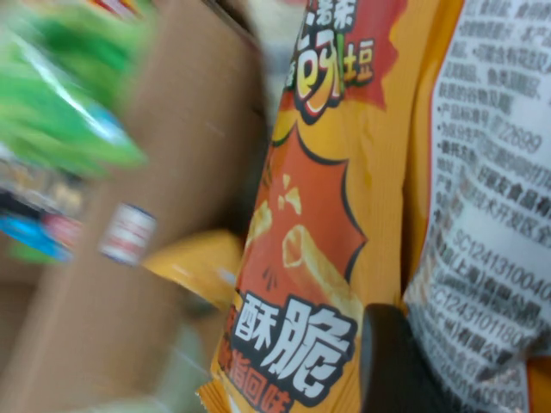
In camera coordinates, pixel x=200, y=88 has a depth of 13.4 inches.
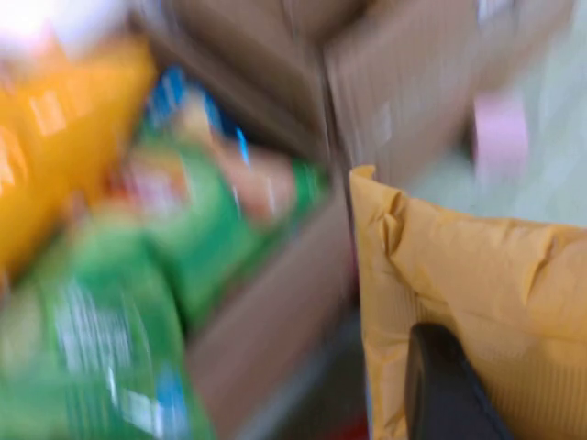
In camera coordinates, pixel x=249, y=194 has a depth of 10.8 inches.
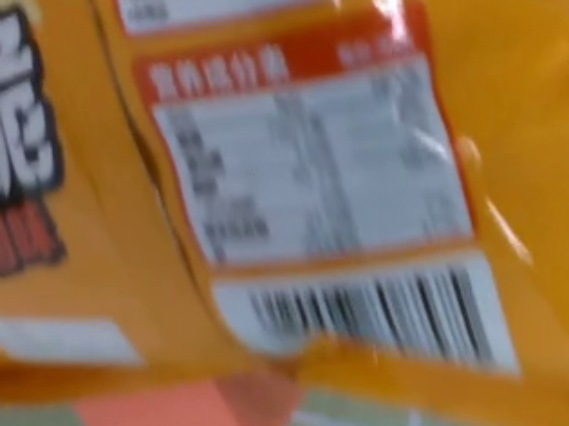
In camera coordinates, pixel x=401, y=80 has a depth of 6.0 inches.
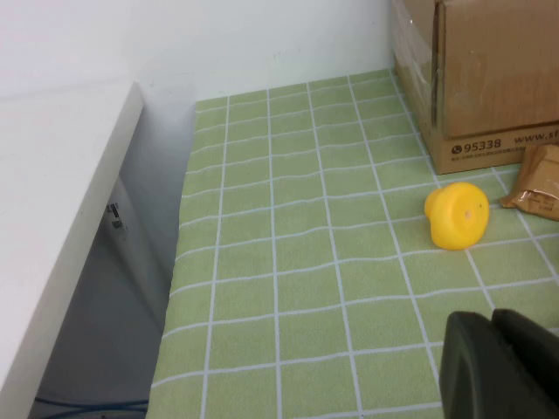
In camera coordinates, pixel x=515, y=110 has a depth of 15.9 inches.
